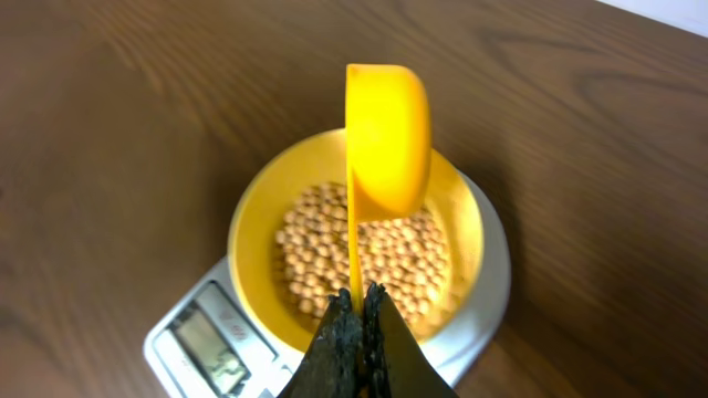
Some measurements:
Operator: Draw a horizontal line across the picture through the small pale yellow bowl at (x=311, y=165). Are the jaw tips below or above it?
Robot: below
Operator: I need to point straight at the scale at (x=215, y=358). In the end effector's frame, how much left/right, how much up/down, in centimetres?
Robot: left by 8.1; down by 10.5
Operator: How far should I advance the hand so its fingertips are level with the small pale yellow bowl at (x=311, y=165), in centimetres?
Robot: 12.0
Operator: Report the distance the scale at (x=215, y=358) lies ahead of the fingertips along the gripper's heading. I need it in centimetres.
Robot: 8.1
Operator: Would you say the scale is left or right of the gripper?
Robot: left
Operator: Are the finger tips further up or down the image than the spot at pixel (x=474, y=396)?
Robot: up
